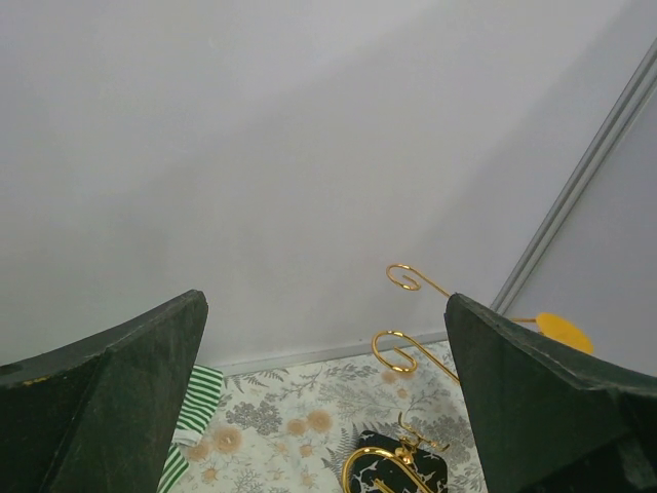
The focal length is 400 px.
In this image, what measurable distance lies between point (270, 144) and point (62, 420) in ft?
1.460

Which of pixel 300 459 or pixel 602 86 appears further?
pixel 602 86

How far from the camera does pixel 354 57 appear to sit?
0.466 m

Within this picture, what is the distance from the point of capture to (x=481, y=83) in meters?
0.564

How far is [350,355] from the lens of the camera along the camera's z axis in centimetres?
77.6

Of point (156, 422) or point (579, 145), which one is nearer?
point (156, 422)

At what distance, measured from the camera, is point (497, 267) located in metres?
0.868

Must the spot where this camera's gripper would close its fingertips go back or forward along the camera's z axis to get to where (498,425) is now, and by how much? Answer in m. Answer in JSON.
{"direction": "back", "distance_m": 0.045}

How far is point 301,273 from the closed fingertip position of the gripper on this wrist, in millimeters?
489

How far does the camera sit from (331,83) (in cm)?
47.2

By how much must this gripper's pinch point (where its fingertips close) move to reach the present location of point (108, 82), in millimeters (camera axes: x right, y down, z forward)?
(-211, -182, 231)

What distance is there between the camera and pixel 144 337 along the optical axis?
0.102m

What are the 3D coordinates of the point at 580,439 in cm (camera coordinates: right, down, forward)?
(4.4, 3.3, 7.0)

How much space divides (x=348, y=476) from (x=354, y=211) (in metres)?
0.383

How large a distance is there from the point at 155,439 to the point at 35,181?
1.337 ft

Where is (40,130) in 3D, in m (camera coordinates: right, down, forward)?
(-0.280, -0.117, 0.379)

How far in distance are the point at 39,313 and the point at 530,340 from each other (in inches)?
22.68

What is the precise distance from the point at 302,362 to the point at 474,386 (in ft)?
2.091

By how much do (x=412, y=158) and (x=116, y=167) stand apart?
391mm

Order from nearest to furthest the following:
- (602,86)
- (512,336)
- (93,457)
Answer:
1. (93,457)
2. (512,336)
3. (602,86)

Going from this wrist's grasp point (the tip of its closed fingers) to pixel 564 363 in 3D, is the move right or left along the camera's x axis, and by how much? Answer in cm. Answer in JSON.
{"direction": "right", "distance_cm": 5.3}

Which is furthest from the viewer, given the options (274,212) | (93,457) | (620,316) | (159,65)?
(620,316)

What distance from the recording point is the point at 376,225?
640 millimetres

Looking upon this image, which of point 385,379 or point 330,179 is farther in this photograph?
point 385,379

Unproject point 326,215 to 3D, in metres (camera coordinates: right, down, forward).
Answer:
(-0.006, -0.054, 0.586)

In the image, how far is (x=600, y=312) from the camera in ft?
2.512

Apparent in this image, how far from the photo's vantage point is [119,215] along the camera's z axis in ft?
1.509
